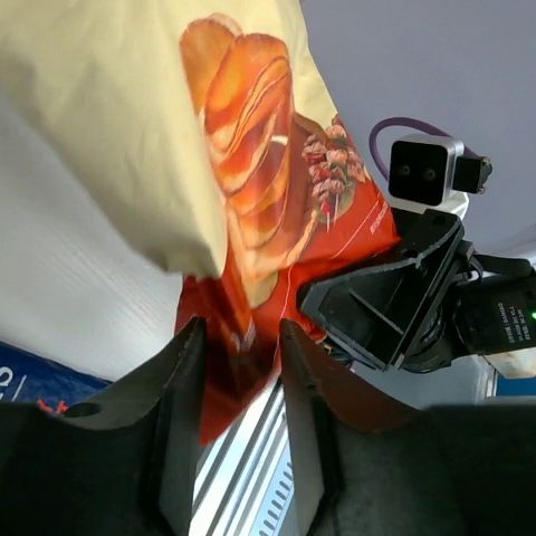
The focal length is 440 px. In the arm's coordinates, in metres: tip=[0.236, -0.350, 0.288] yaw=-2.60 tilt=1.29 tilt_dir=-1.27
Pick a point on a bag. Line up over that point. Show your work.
Bag: pixel (226, 84)
Going straight down, the gripper lands at: (244, 329)
Error right in the picture ≈ -0.023 m
Error up in the picture ≈ 0.082 m
Picture right, in the arm's axes = (cos(yaw), sin(yaw)) = (cos(-2.60), sin(-2.60)) = (-0.857, -0.516)
Picture up, in the arm's axes = (-sin(yaw), cos(yaw)) = (0.516, -0.857)
Move = error right * picture right + error up * picture up = -0.023 * (-0.857, -0.516) + 0.082 * (0.516, -0.857) = (0.062, -0.058) m
Target = tip + move = (0.236, -0.350) + (0.062, -0.058) = (0.298, -0.408) m
Length of the move = sqrt(0.062^2 + (-0.058)^2) = 0.085 m
Lined up already (within 0.02 m)? 0.085 >= 0.02, so no
